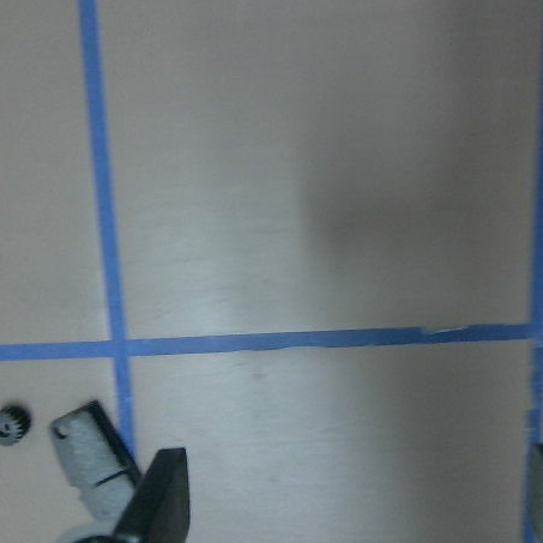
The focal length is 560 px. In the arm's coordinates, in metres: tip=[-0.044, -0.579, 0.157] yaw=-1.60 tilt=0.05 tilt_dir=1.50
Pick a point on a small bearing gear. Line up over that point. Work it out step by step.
Small bearing gear: pixel (11, 423)
Spot straight below the gripper: (347, 327)
Gap right in the image ≈ -0.198 m
Gap up in the image ≈ -0.054 m
Image right, in the arm's axes = (cos(yaw), sin(yaw)) = (cos(-1.60), sin(-1.60)) = (-0.029, -1.000)
Image up, in the arm's axes = (-sin(yaw), cos(yaw)) = (1.000, -0.029)
Move = gap right · image right + gap up · image up = -0.198 · (-0.029, -1.000) + (-0.054) · (1.000, -0.029) = (-0.048, 0.200) m
Goal = tip + move = (-0.044, -0.579) + (-0.048, 0.200) = (-0.092, -0.379) m
Distance to move = √((-0.048)² + 0.200²) = 0.206 m
Lined up to begin with (within 0.02 m)? 0.206 ≥ 0.02, so no
